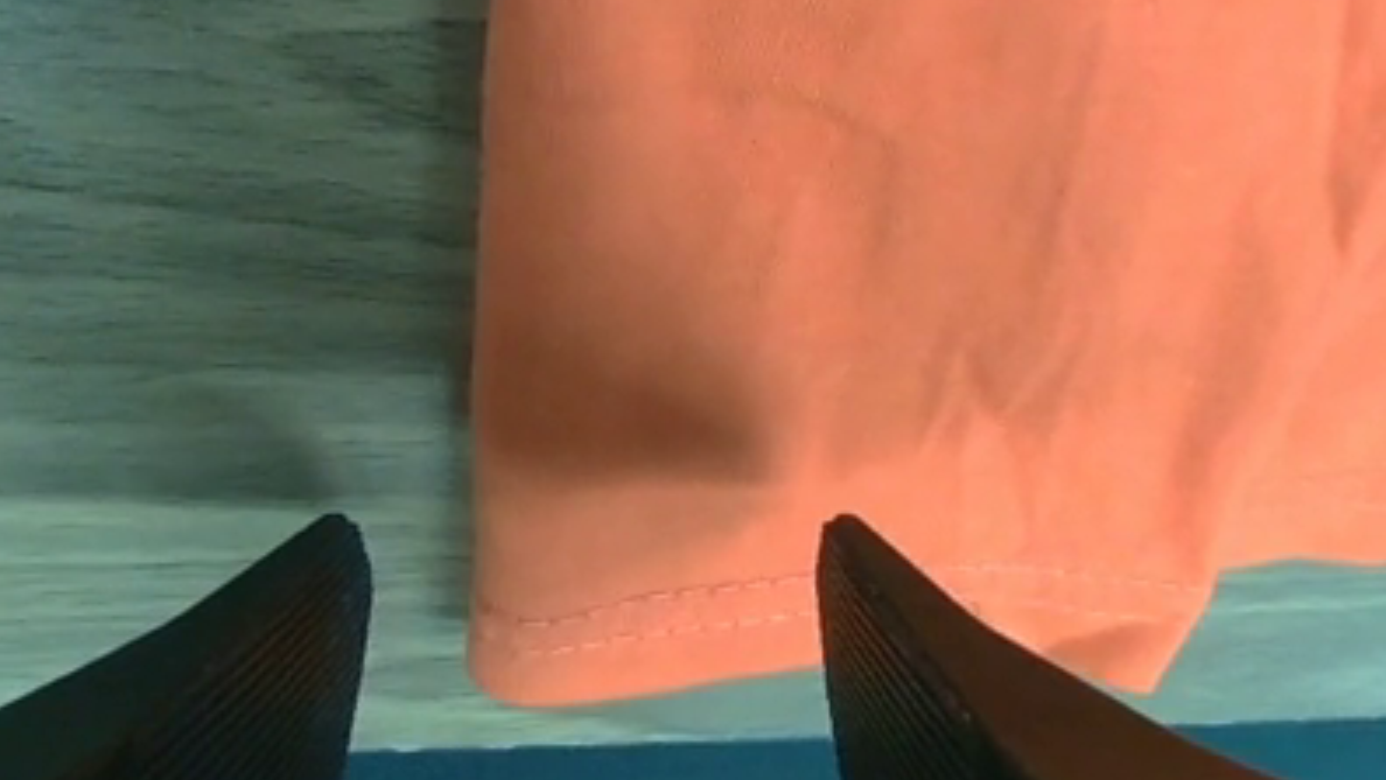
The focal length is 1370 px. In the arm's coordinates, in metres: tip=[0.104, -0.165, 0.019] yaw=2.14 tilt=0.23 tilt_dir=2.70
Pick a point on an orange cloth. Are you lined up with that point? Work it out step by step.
Orange cloth: pixel (1114, 120)
Going straight down, the gripper lands at: (577, 492)
Gap right in the image ≈ 0.056 m
Gap up in the image ≈ 0.040 m
Image right, in the arm's axes = (cos(yaw), sin(yaw)) = (cos(2.14), sin(2.14)) = (-0.539, 0.842)
Image up, in the arm's axes = (-sin(yaw), cos(yaw)) = (-0.842, -0.539)
Move = gap right × image right + gap up × image up = 0.056 × (-0.539, 0.842) + 0.040 × (-0.842, -0.539) = (-0.064, 0.026) m
Target = tip + move = (0.104, -0.165) + (-0.064, 0.026) = (0.040, -0.139) m
Distance to move = √((-0.064)² + 0.026²) = 0.069 m
Lined up (within 0.02 m)? 0.069 ≥ 0.02, so no
